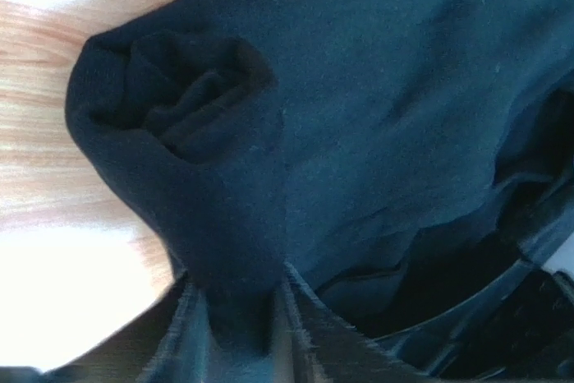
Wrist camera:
What's the approach distance from the fingertips to the black cloth located at (190, 139)? Tell me briefly.

Roughly 0.8 centimeters.

left or right of the gripper, the black cloth located at (190, 139)? Answer in a sentence.

The answer is left.

